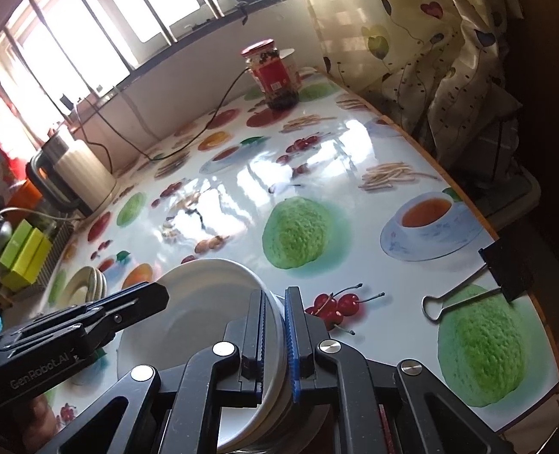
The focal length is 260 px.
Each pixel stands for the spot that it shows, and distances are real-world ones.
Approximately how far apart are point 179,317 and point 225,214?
0.184m

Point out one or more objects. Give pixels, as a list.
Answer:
- binder clip (498, 271)

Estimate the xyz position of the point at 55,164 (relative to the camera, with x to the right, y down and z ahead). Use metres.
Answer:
(-0.520, -0.146, 0.434)

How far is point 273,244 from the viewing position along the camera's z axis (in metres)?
0.263

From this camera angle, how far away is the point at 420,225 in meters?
0.207

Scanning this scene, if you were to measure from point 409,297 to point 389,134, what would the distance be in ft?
0.702

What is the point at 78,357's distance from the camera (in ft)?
0.251

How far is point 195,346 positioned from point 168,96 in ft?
2.241

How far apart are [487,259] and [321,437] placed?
0.177 metres

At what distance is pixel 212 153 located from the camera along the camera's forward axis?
0.463m

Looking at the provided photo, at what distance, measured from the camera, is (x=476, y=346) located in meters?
0.126

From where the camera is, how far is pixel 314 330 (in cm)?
8.9

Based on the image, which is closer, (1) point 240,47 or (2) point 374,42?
(2) point 374,42

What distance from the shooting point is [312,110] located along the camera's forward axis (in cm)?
42.4

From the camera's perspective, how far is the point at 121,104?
0.594 metres

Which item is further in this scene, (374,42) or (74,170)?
(74,170)

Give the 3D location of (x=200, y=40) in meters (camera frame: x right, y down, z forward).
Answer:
(-0.196, -0.475, 0.525)

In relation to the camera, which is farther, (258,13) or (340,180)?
(258,13)
